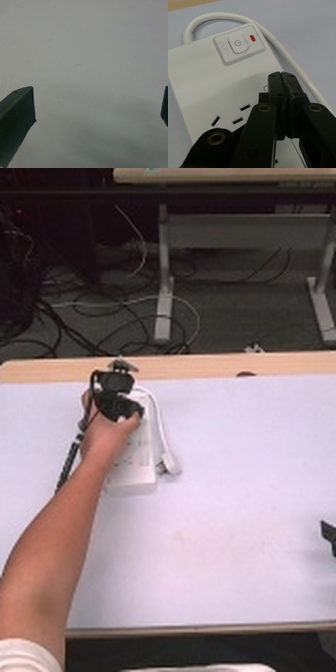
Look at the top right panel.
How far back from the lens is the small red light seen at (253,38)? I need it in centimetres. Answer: about 13.4 cm
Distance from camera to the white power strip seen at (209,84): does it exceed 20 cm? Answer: no
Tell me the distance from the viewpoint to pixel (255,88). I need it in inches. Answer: about 4.8 in
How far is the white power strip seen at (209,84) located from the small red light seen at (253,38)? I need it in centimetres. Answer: about 5.4 cm
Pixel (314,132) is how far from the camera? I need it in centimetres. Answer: about 5.9 cm
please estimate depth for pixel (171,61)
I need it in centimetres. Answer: about 12.8 cm
